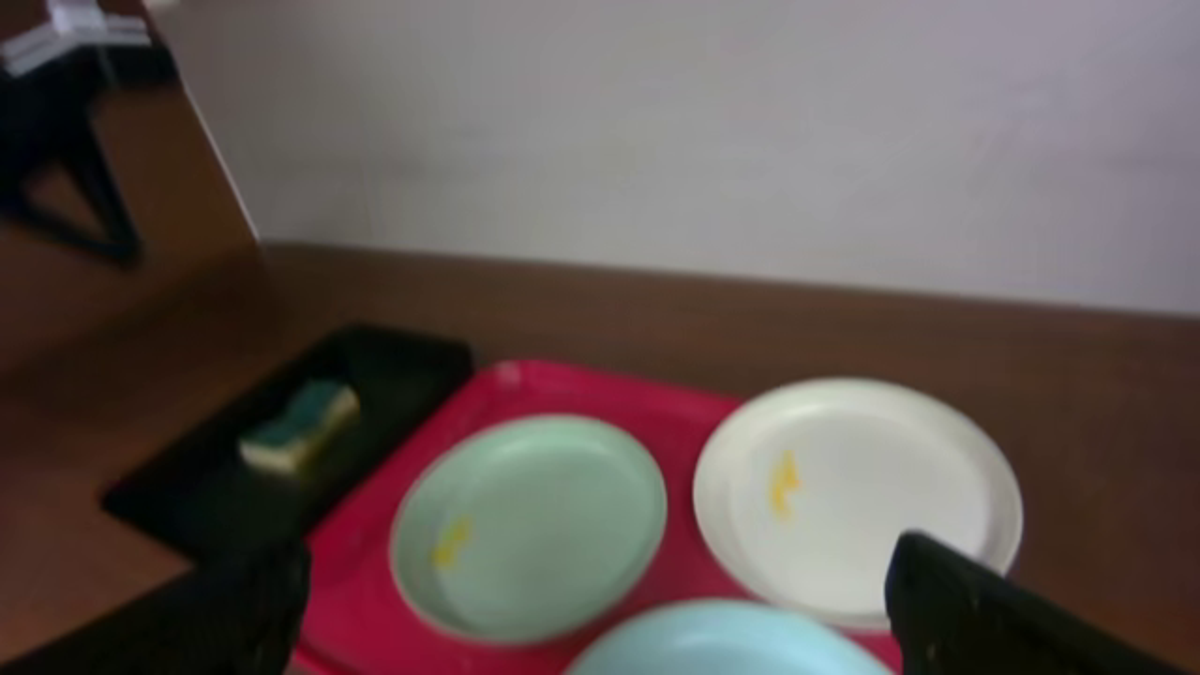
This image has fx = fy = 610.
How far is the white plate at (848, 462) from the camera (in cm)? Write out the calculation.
Physical span: about 18.6 cm
Edges: (719, 561), (985, 435)
Apparent span = sqrt((985 - 719)^2 + (561 - 435)^2) = 294 px
Distance = focal length * physical span / apparent span = 610 * 18.6 / 294 = 38.6 cm
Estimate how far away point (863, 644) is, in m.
0.32
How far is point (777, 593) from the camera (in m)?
0.34
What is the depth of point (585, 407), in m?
0.52
